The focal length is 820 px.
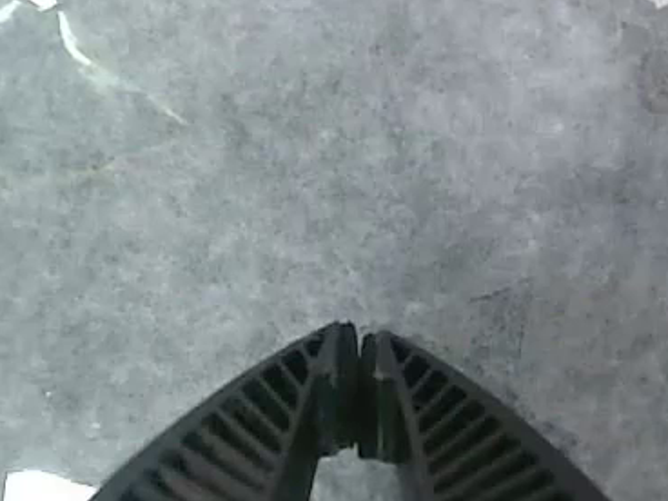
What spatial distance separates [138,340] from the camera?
0.143 metres

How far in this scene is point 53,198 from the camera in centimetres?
14.6

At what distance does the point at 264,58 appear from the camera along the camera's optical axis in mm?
143

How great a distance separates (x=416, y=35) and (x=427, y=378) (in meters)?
0.061

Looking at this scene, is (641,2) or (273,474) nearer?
(273,474)

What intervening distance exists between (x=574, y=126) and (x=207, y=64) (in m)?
0.064

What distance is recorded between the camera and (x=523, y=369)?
0.442 feet

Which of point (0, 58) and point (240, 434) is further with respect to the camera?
point (0, 58)

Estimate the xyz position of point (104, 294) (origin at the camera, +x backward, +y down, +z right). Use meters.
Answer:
(-0.144, 0.007, -0.039)

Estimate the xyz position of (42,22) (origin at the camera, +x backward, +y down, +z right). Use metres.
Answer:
(-0.148, -0.040, -0.051)

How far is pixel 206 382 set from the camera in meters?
0.141

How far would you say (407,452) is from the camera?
102 millimetres

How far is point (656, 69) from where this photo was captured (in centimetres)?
13.5

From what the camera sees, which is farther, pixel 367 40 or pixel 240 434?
pixel 367 40

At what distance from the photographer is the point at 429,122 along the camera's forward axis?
139mm

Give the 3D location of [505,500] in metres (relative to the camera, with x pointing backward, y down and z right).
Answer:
(-0.092, 0.028, 0.019)

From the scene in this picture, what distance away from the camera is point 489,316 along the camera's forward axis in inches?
5.36

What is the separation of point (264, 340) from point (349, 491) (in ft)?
0.092

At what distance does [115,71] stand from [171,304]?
0.137 feet
